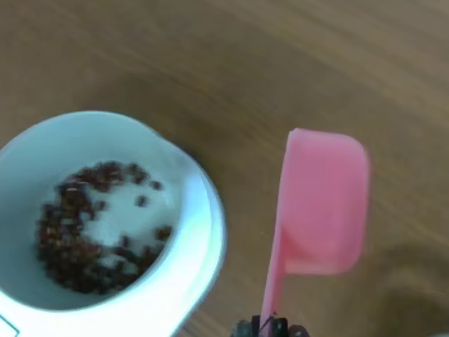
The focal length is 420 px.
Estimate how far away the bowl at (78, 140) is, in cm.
26.0
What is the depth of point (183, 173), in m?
0.290
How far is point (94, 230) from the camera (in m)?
0.274
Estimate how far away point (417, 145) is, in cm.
35.0
